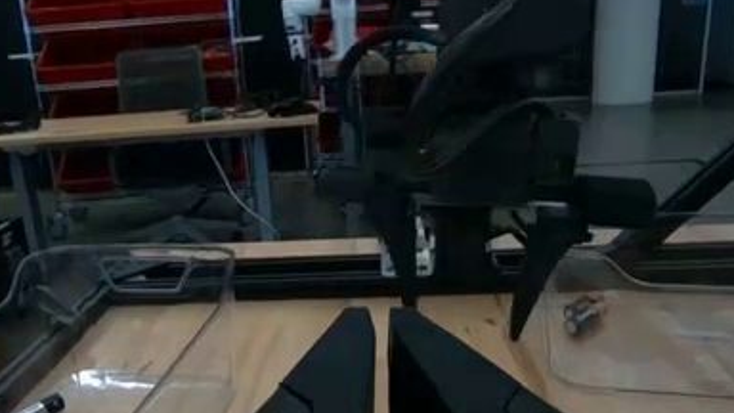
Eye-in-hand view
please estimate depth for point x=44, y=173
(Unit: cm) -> 346.2
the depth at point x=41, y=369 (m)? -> 0.473
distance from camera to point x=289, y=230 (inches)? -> 126.9
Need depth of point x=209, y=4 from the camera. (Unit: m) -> 3.482
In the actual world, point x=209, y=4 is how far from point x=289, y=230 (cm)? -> 138.4
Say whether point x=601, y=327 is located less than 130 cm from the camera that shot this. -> Yes
